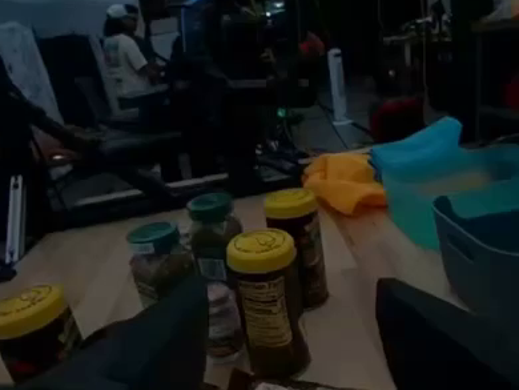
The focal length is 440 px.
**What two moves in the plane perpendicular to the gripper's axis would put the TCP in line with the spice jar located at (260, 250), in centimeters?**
1.0 to the left, 6.9 down

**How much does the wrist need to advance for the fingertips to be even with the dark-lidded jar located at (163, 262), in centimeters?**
23.4

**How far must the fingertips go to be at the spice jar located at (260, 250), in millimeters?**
190

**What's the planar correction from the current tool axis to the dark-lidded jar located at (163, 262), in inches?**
3.6 to the left, 4.2 down

